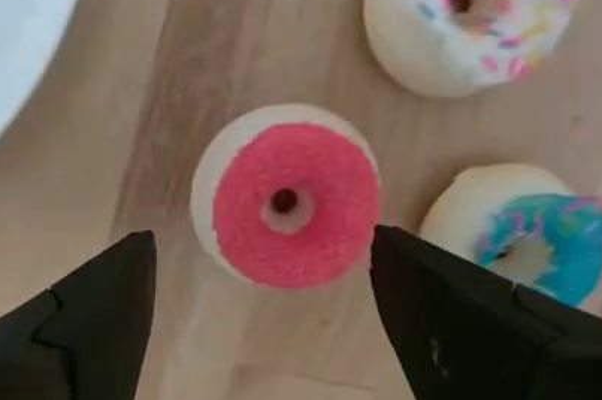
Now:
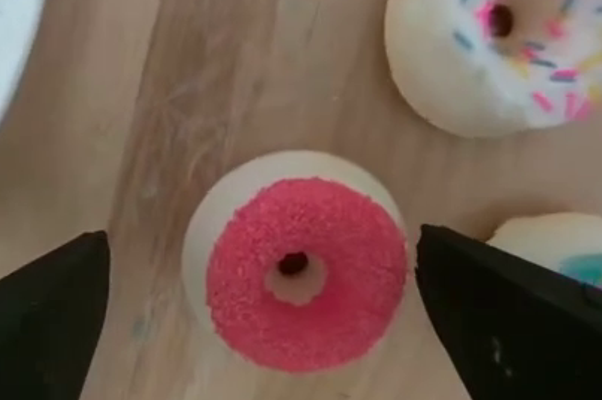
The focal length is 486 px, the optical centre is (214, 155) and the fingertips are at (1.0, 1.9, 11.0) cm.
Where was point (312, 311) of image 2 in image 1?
[301, 236]
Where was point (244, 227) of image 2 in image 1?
[245, 162]
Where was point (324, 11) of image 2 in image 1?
out of view
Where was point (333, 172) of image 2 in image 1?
[320, 119]
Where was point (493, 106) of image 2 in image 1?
[450, 68]
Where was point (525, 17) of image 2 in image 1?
out of view
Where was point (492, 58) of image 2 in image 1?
[450, 28]
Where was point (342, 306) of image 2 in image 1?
[326, 232]
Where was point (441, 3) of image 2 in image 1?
out of view
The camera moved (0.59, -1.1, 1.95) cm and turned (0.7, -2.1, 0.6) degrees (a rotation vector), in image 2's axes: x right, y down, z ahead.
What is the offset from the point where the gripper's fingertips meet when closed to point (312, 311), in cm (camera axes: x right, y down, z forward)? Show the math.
Same point in image 1: (301, 236)
Lens distortion: small
With the camera's turn undone = (301, 236) rotated by (-0.7, 2.1, -0.6) degrees = (321, 242)
Shift in y = 242 - 311 = -69 px
Pixels from centre = 242 - 155 = 87 px
Depth = (focal length * move down - pixels from centre * move ahead) / shift = (486 * (-1.1) - 87 * 1.95) / (-69) = (-534.6 - 169.65) / (-69) = -704.25 / (-69) = 10.2 cm
Right of the camera = (x - centre x) * depth / focal length = (312 - 214) * 10.2 / 486 = 2.1 cm
Down from the camera = (y - centre y) * depth / focal length = (311 - 155) * 10.2 / 486 = 3.3 cm
Offset = (right, down, depth) - fingertips = (2.1, 3.3, 10.2) - (1.0, 1.9, 11.0) = (1.1, 1.4, -0.8) cm
Is that point where the fingertips would close? maybe
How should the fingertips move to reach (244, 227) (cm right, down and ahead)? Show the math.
Same point in image 1: (245, 162)
Lens distortion: small
With the camera's turn undone = (245, 162) rotated by (-0.7, 2.1, -0.6) degrees = (263, 168)
Shift in y = 168 - 227 = -59 px
Pixels from centre = 168 - 155 = 13 px
Depth = (focal length * move down - pixels from centre * move ahead) / shift = (486 * (-1.1) - 13 * 1.95) / (-59) = (-534.6 - 25.35) / (-59) = -559.95 / (-59) = 9.5 cm
Right of the camera = (x - centre x) * depth / focal length = (244 - 214) * 9.5 / 486 = 0.6 cm
Down from the camera = (y - centre y) * depth / focal length = (227 - 155) * 9.5 / 486 = 1.4 cm
Offset = (right, down, depth) - fingertips = (0.6, 1.4, 9.5) - (1.0, 1.9, 11.0) = (-0.4, -0.5, -1.5) cm
Is that point where the fingertips would close? yes
